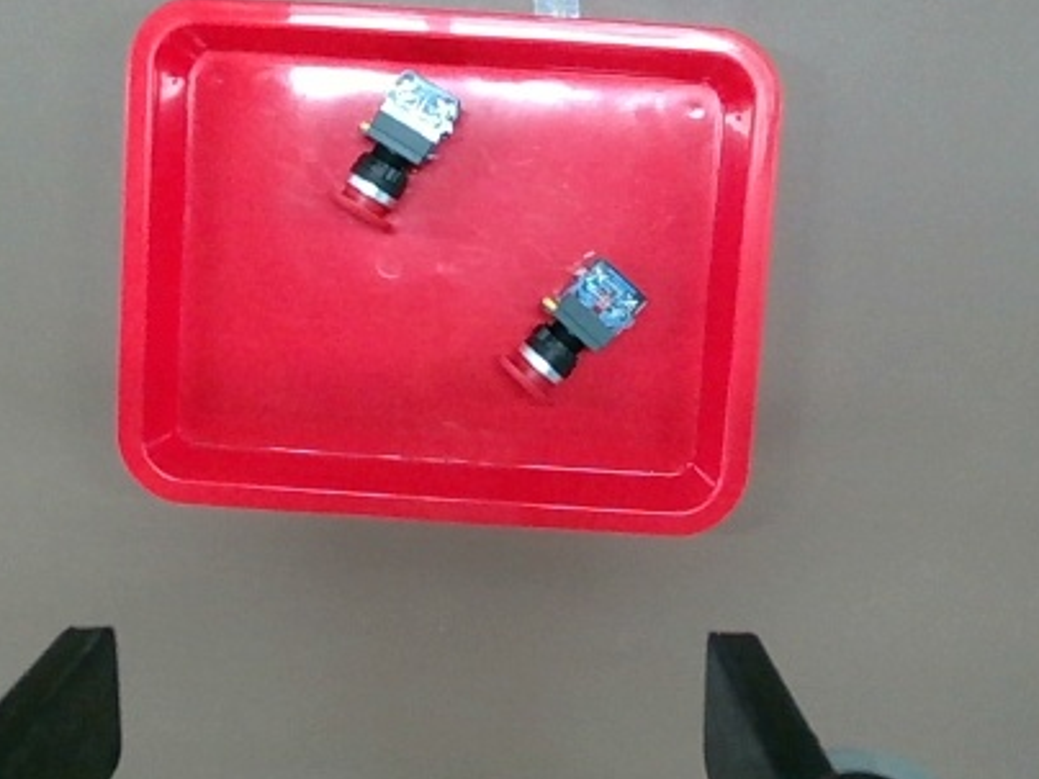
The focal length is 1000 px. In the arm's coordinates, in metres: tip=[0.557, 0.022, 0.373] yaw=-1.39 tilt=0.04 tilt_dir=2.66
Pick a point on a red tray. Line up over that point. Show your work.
Red tray: at (312, 353)
Spot straight below the gripper: (477, 307)
Offset right in the picture ≈ -0.091 m
Offset up in the picture ≈ -0.025 m
Picture right, in the arm's axes = (cos(yaw), sin(yaw)) = (cos(-1.39), sin(-1.39)) = (0.180, -0.984)
Picture up, in the arm's axes = (-sin(yaw), cos(yaw)) = (0.984, 0.180)
Move = offset right · picture right + offset up · picture up = -0.091 · (0.180, -0.984) + (-0.025) · (0.984, 0.180) = (-0.041, 0.085) m
Target = tip + move = (0.557, 0.022) + (-0.041, 0.085) = (0.516, 0.107) m
Distance to move = √((-0.041)² + 0.085²) = 0.094 m
Lined up before the move (within 0.02 m)? 0.094 ≥ 0.02, so no
